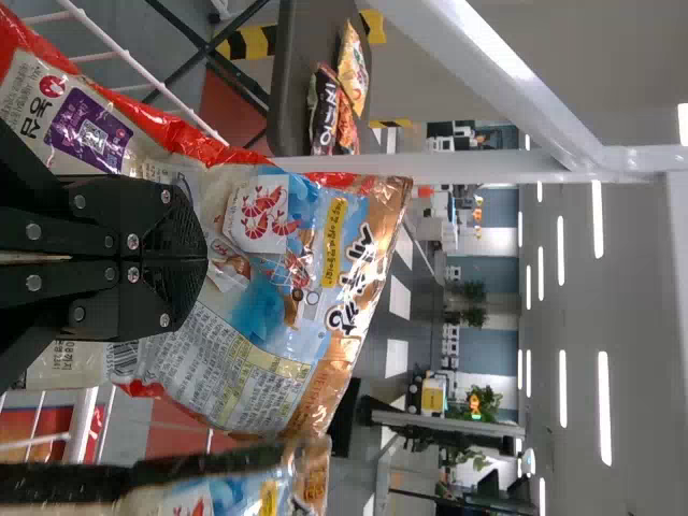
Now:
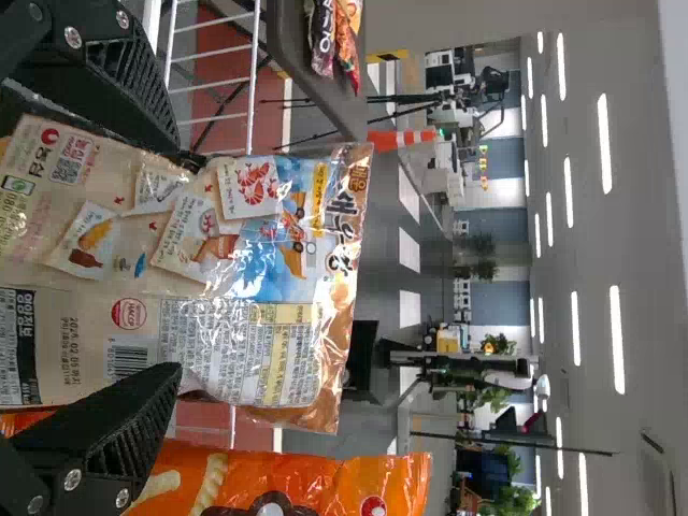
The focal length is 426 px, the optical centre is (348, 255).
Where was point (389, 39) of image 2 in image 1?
[392, 108]
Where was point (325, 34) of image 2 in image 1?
[326, 129]
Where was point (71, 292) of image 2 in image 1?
out of view
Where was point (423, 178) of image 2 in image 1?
[417, 225]
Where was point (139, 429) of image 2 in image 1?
on the gripper
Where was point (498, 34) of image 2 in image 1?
[499, 113]
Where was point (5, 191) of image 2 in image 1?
out of view
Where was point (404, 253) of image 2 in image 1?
[395, 300]
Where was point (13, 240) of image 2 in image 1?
out of view
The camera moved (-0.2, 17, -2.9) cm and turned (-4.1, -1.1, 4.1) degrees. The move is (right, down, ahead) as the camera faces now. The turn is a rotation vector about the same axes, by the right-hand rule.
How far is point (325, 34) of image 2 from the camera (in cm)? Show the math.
Match in image 1: (326, 129)
Lens distortion: small
With the camera's turn undone = (326, 129) rotated by (4.1, 1.1, -4.1) degrees = (323, 97)
Parallax in y = 97 - 34 = 63 px
Pixels from centre = 97 - 255 = -158 px
Depth = (focal length * move down - pixels from centre * move ahead) / parallax = (426 * 17 - (-158) * (-2.9)) / 63 = (7242 - 458.2) / 63 = 6783.8 / 63 = 107.7 cm
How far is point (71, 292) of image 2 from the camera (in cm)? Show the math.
Match in image 1: out of view, so can't triangulate
Depth ~ 19.3 cm
